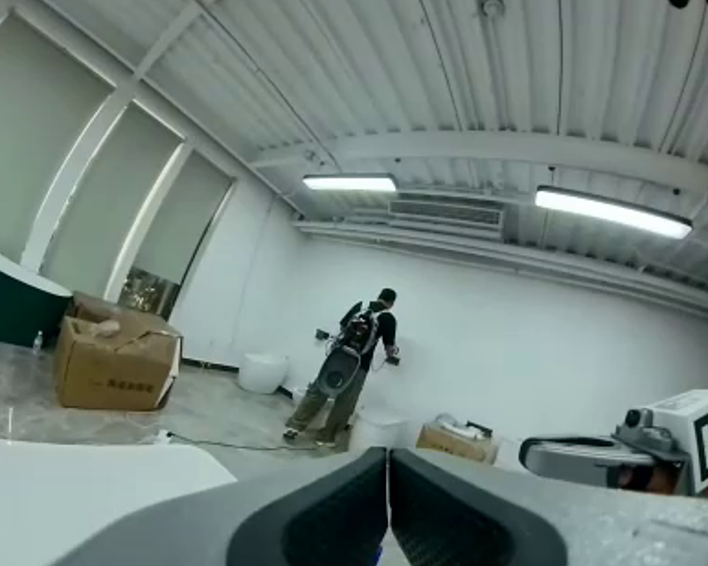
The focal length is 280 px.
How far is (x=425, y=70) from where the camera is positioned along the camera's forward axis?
1679 mm

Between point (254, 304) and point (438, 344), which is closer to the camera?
point (438, 344)

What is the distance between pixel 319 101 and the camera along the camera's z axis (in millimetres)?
2361

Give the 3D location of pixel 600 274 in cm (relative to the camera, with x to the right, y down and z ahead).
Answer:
(245.3, -14.6, 217.7)

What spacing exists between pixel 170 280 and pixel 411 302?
10.366 feet

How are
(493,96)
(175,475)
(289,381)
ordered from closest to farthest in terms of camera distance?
(175,475) → (493,96) → (289,381)

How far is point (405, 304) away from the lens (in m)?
3.56

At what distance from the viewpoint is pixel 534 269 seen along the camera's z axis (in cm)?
283.2

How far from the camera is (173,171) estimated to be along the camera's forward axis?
305.3 cm

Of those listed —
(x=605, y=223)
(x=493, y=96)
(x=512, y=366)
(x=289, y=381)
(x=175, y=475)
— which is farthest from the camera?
(x=289, y=381)

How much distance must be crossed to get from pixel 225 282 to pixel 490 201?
3.52 m

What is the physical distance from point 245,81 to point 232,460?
3281 millimetres

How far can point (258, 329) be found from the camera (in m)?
4.32

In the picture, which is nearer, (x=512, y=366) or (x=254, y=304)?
(x=512, y=366)

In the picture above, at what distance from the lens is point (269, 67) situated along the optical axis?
6.907ft

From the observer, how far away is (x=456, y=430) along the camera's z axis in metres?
2.23

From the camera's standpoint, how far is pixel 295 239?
4678 mm

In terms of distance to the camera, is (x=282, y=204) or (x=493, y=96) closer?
(x=493, y=96)

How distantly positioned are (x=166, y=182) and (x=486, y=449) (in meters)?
4.49

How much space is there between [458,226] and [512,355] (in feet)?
5.18

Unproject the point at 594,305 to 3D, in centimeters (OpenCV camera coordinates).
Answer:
(271.4, 19.9, 246.8)

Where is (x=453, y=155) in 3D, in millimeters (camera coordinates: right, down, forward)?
(773, -1045, 2069)

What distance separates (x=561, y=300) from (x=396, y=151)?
2.44m
